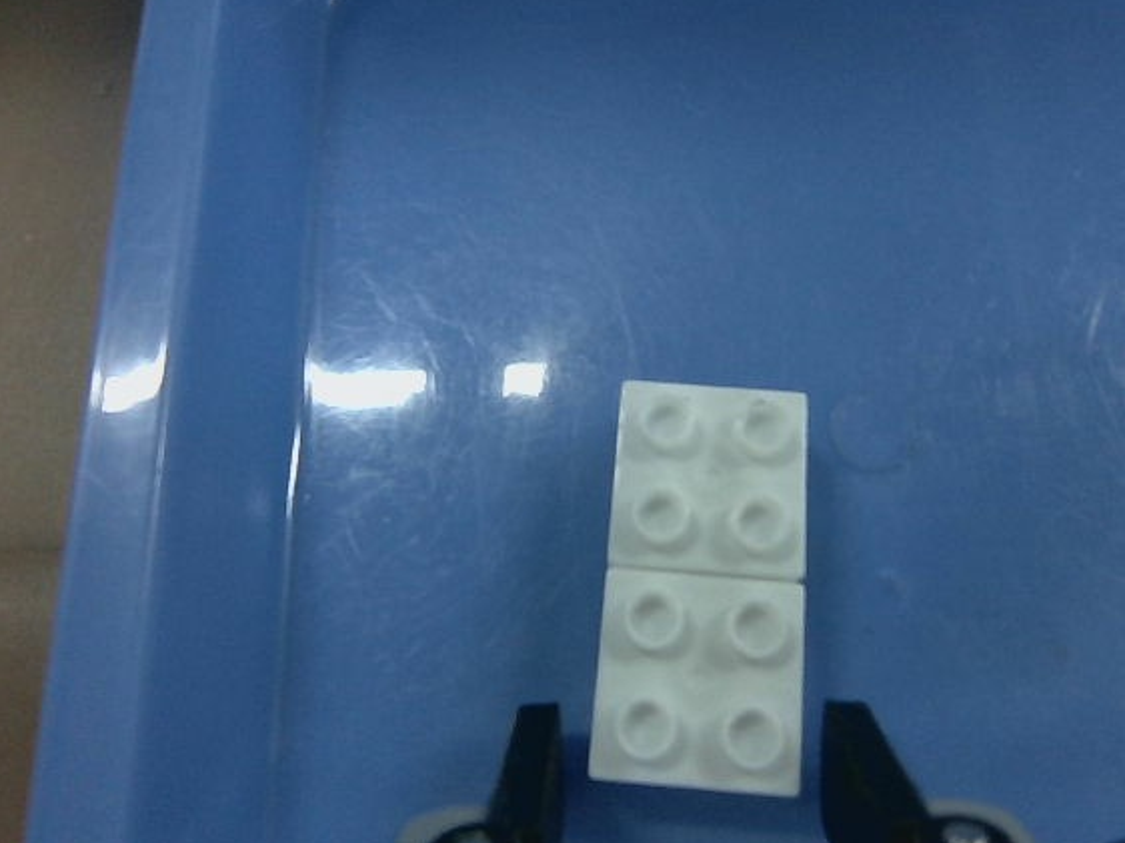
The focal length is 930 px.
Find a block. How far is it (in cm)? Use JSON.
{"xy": [701, 663], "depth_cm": 14.5}
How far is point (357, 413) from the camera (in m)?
0.18
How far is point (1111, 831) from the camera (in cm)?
15.4
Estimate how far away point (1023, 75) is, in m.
0.20
